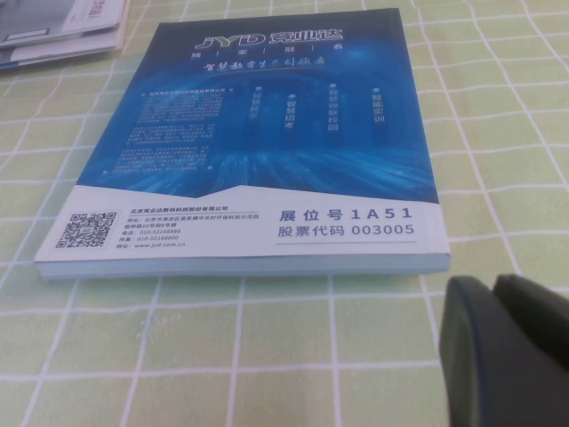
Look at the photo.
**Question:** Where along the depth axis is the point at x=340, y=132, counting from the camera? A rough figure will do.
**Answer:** That's 13 inches.

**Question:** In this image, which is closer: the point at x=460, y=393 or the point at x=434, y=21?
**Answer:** Should be the point at x=460, y=393.

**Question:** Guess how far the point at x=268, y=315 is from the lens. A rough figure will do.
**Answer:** Approximately 11 inches.

